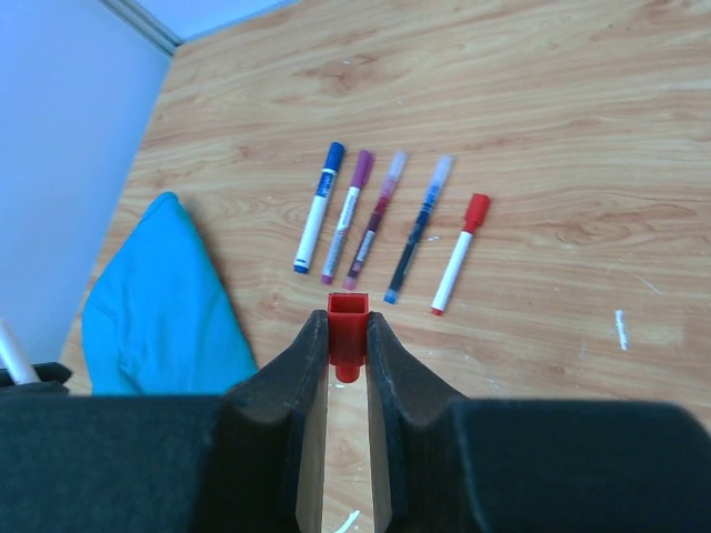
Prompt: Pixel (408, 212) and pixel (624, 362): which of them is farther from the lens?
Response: Pixel (408, 212).

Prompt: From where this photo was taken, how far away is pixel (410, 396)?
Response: 3.1 inches.

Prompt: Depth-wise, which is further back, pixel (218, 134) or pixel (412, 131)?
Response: Pixel (218, 134).

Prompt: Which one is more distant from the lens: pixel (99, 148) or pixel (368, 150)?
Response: Pixel (99, 148).

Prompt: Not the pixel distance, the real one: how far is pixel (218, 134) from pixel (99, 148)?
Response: 10.8 inches.

